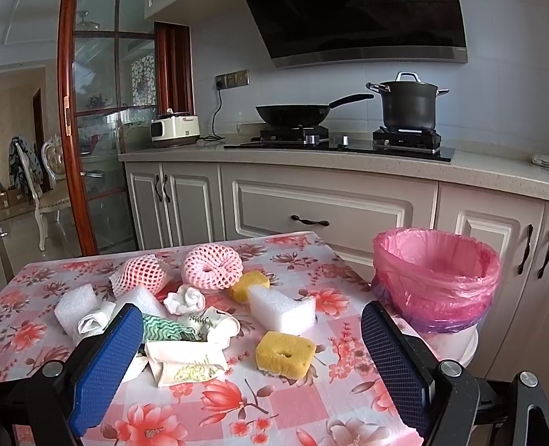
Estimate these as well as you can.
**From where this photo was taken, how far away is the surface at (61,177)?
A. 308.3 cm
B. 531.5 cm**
A. 308.3 cm

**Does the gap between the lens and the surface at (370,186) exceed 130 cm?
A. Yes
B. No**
B. No

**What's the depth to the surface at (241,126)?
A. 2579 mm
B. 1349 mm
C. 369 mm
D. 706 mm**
B. 1349 mm

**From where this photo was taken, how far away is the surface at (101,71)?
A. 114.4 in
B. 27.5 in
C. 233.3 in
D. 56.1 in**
D. 56.1 in

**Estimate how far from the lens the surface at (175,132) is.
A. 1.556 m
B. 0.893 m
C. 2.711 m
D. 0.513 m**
A. 1.556 m

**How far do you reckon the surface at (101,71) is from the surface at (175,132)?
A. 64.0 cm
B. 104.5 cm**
A. 64.0 cm

